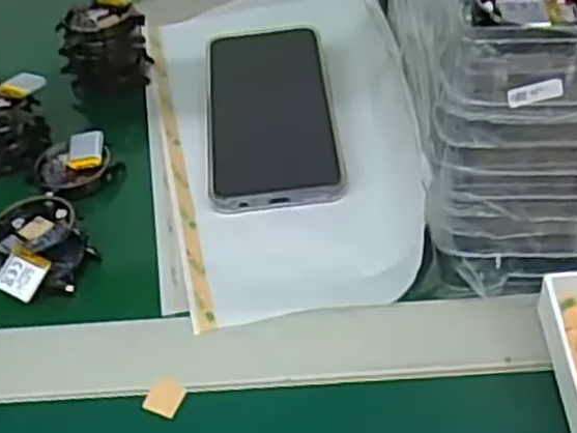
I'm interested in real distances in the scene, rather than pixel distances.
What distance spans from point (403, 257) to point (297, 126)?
12.2cm

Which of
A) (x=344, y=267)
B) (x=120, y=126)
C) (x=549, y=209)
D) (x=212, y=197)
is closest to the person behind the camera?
(x=549, y=209)

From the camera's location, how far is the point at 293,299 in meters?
0.382

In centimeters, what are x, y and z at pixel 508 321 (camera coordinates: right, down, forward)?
(9.9, 4.7, 35.2)

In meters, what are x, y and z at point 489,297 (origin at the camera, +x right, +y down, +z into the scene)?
(0.092, 0.037, 0.357)

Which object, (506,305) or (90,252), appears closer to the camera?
(506,305)

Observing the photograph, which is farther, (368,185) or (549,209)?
(368,185)

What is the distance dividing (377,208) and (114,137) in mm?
222

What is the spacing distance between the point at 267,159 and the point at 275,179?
0.018 meters

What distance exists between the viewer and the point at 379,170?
17.14 inches

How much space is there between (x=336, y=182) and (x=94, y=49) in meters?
0.192

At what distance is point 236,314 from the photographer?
37.4cm

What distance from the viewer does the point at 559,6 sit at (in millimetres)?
309

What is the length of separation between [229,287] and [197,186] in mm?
84

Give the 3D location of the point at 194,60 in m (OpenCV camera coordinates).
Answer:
(-0.065, -0.107, 0.535)

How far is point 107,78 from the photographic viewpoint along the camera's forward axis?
52.7 cm

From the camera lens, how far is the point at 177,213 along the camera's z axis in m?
0.439

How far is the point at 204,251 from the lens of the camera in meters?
0.414

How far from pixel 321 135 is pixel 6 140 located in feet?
0.615

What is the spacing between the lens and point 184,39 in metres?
0.558

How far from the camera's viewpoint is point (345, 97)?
483mm

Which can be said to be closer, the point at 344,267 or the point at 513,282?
the point at 513,282

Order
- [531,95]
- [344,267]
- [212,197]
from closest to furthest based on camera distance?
1. [531,95]
2. [344,267]
3. [212,197]
